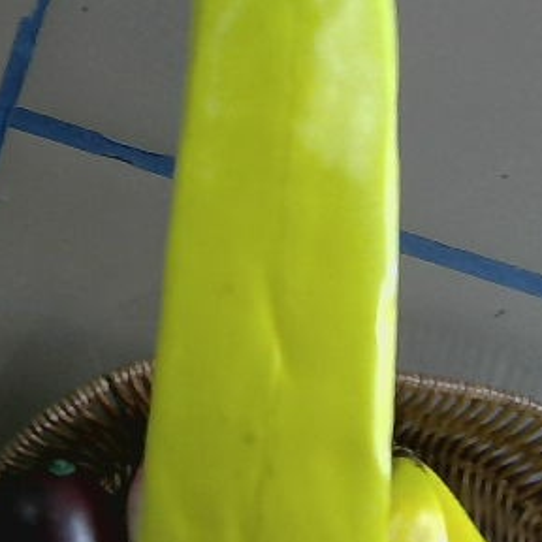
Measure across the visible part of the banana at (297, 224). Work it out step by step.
Physical size ≈ 3.0 cm
Opposite edges: (171, 218), (396, 230)
Size in pixels = √((396 - 171)² + (230 - 218)²) = 225 px
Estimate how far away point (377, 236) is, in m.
0.111
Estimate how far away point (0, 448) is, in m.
0.383
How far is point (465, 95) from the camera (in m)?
0.404
